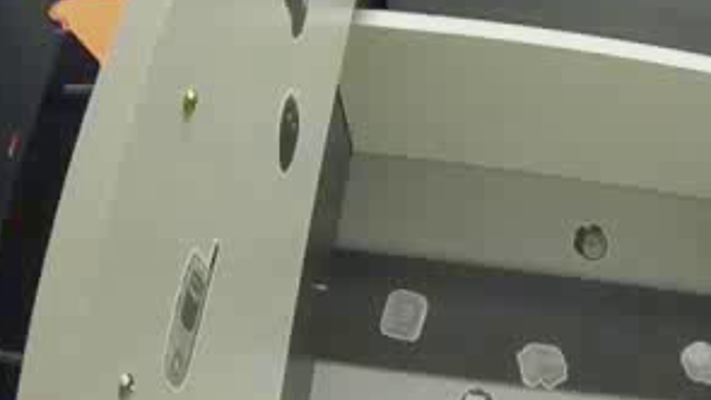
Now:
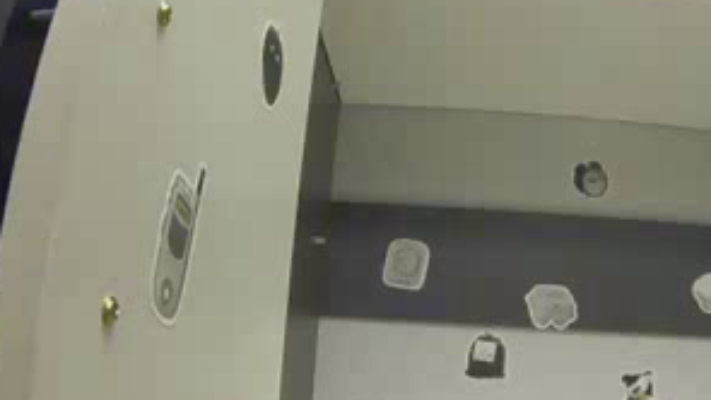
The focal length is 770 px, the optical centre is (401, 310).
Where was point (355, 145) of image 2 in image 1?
[362, 196]
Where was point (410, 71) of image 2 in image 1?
[421, 127]
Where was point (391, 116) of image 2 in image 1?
[399, 168]
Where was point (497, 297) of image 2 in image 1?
[490, 353]
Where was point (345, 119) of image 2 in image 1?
[355, 168]
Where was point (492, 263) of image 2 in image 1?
[488, 319]
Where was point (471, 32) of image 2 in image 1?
[484, 95]
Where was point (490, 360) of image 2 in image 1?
out of view
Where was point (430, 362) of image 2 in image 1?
out of view
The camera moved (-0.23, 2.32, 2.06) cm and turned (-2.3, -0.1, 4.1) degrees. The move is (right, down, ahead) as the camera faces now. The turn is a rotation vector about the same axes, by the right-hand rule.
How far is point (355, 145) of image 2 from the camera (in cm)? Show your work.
In image 1: (362, 196)
Lens distortion: too large to triangulate
Estimated depth ≈ 72.5 cm
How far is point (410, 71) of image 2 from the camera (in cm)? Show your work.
In image 1: (421, 127)
Lens distortion: too large to triangulate
Estimated depth ≈ 67.7 cm
